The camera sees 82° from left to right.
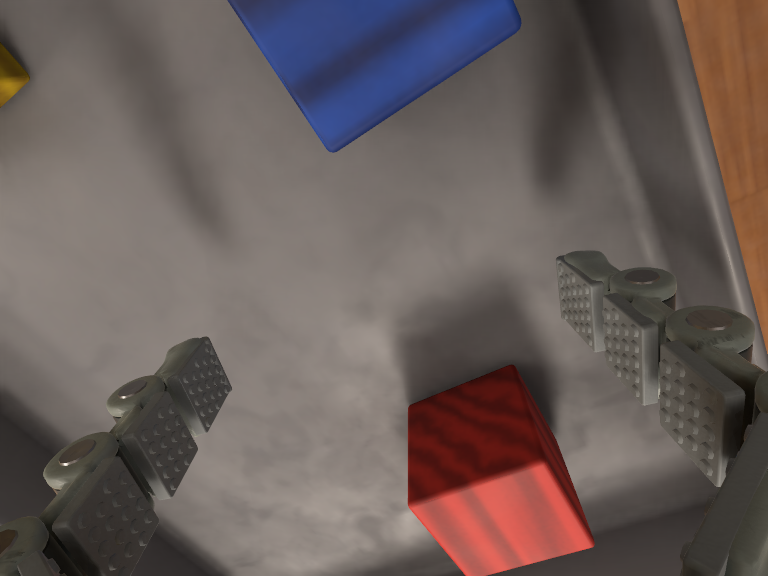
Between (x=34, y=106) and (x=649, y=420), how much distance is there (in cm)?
28.7

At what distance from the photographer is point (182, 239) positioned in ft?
0.588

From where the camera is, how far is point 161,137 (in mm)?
160

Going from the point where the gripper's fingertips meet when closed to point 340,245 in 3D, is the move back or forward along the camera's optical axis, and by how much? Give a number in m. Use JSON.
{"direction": "forward", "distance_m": 0.028}

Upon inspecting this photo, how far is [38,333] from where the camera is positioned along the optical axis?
0.206 m

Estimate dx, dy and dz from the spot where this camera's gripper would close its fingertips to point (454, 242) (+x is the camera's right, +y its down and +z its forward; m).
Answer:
(0.028, -0.031, 0.025)

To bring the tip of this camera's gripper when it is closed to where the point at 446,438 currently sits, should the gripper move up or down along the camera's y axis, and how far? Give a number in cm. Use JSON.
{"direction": "down", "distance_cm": 5.0}

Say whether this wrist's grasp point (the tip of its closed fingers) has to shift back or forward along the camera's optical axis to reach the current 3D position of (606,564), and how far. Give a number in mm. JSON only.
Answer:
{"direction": "forward", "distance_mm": 85}

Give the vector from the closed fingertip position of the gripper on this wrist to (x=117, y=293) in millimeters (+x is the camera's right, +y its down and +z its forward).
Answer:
(-116, -10, 44)

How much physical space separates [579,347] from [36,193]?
0.759ft

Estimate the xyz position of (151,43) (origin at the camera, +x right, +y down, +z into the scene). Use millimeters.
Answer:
(-77, -81, 146)

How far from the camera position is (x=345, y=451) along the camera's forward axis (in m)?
0.233

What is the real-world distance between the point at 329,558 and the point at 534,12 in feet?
0.995

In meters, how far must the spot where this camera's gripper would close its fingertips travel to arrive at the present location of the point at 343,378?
0.070

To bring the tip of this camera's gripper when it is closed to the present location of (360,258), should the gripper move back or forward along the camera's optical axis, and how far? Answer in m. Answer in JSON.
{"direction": "forward", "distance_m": 0.030}

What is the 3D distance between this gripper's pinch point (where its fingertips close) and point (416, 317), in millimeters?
44

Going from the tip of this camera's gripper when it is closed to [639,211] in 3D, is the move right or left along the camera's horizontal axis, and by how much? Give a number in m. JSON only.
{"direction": "right", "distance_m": 0.094}

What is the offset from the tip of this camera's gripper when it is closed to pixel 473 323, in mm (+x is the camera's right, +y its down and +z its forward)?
(39, 3, 42)

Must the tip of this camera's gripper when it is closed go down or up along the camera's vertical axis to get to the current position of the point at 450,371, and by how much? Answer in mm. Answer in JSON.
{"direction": "down", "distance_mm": 26}

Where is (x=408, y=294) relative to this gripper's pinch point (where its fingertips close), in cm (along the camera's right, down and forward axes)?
(1.0, -1.0, 3.7)
